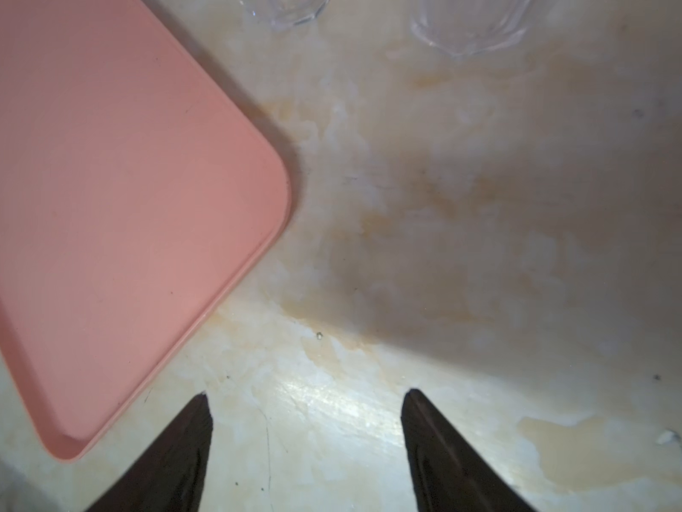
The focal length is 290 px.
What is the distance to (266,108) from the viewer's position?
0.16 metres

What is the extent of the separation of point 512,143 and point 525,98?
0.75 inches

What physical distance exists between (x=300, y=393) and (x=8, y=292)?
282mm

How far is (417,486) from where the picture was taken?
91mm

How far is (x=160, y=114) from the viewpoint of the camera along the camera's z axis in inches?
7.21

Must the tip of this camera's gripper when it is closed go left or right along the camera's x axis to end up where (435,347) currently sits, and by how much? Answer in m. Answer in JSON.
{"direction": "right", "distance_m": 0.057}

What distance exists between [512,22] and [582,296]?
0.12m

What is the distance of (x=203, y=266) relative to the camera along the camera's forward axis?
0.17 metres

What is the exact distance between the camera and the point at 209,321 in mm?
174

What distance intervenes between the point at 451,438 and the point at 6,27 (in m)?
0.44

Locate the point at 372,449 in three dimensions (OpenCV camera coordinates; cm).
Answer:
(1.4, 9.2, 15.2)

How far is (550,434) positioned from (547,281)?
0.198 feet

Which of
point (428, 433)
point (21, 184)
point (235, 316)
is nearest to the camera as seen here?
point (428, 433)

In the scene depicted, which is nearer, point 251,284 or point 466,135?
point 466,135

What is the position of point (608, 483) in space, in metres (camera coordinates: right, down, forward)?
(0.105, 0.084, 0.132)

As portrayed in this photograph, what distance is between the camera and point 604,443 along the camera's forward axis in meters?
0.13

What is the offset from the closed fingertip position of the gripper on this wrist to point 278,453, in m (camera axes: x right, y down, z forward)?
(-0.024, 0.058, 0.068)

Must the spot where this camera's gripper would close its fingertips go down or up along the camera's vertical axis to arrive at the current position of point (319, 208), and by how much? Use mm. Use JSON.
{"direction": "up", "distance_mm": 71}

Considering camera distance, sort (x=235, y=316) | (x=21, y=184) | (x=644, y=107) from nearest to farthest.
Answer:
1. (x=644, y=107)
2. (x=235, y=316)
3. (x=21, y=184)

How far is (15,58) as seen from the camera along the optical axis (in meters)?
0.22

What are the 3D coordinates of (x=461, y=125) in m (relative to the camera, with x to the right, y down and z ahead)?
(0.056, -0.058, 0.142)

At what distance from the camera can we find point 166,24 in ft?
0.60

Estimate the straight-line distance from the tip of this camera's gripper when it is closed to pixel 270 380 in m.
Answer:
0.08

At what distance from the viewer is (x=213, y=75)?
174mm

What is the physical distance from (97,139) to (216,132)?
11.1cm

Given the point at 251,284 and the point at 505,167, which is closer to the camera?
the point at 505,167
